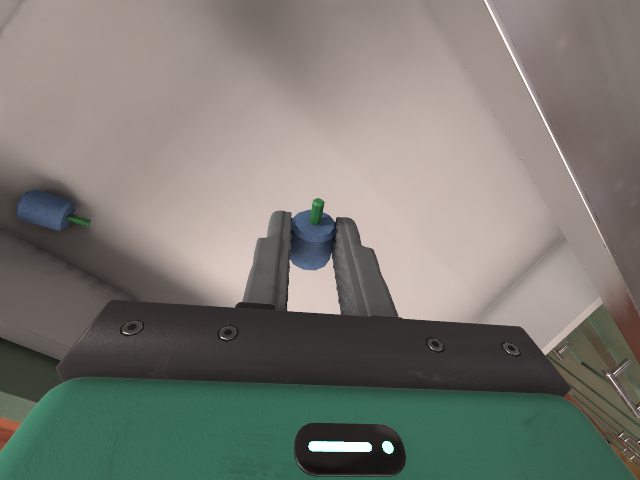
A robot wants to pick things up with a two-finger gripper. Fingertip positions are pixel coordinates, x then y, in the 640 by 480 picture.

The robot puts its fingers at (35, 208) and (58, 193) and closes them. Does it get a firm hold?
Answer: No

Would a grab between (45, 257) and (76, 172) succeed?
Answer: No

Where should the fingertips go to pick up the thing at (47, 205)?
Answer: [[46, 229], [68, 185]]

